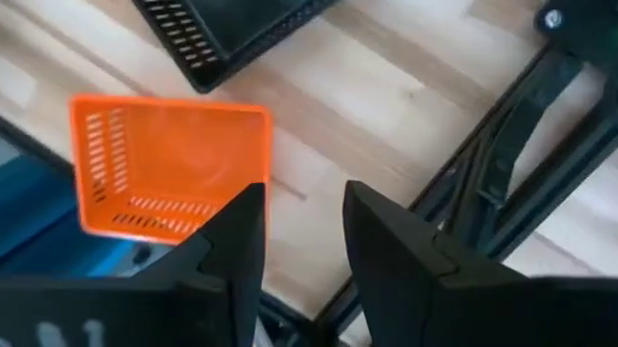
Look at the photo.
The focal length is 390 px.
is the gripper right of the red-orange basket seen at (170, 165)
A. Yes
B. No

A

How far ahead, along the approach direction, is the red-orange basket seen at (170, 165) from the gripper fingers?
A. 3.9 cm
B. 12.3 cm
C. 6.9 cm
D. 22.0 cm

D

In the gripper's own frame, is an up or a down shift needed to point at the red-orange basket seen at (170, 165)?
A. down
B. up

A

